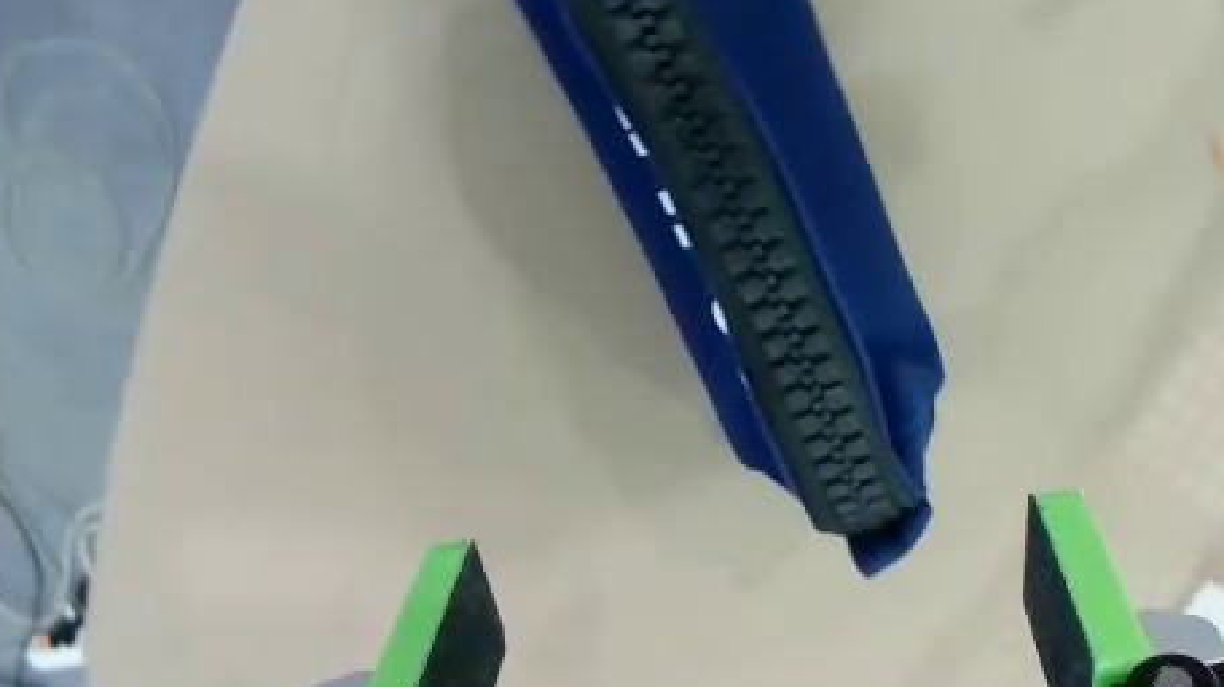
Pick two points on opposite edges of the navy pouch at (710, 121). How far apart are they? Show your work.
Physical size ≈ 7.3 cm
Edges: (608, 172), (830, 64)
Apparent size = √((830 - 608)² + (172 - 64)²) = 247 px
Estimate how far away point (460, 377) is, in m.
0.328
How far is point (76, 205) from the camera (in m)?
1.179
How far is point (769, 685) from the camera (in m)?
0.372
